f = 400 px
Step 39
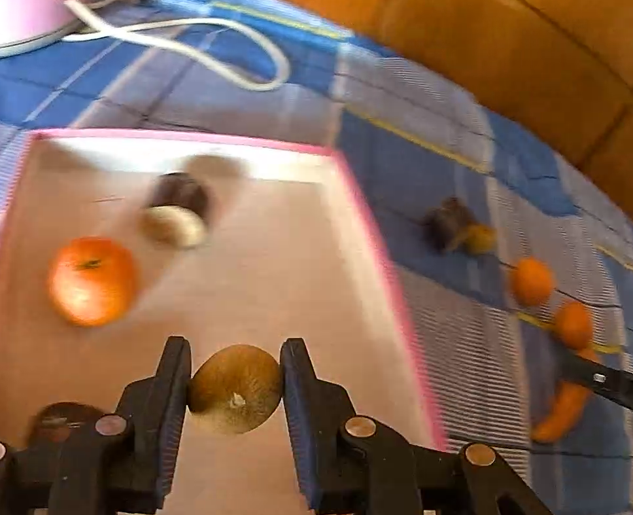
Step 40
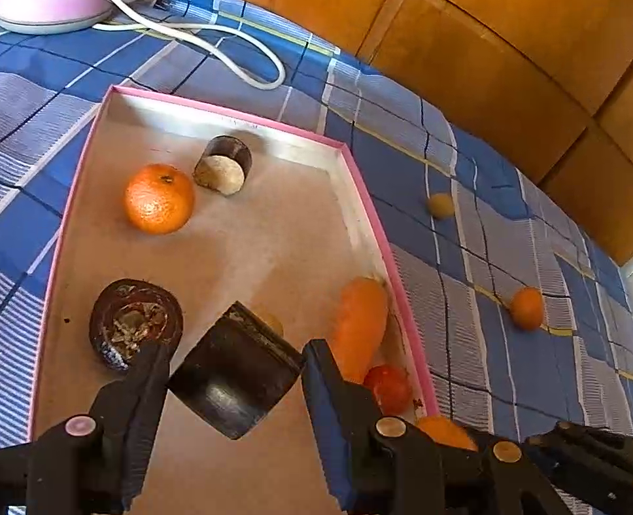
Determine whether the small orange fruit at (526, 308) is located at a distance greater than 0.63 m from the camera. No.
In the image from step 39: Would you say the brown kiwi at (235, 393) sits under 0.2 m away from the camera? Yes.
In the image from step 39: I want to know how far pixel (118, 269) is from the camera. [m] Approx. 0.146 m.
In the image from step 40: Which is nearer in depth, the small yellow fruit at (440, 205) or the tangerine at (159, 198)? The tangerine.
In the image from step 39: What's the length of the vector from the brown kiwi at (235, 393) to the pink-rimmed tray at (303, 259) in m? Approx. 0.131 m.
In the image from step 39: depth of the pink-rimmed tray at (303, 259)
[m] Approx. 0.227 m.
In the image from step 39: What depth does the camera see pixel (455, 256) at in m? Approx. 0.293 m.
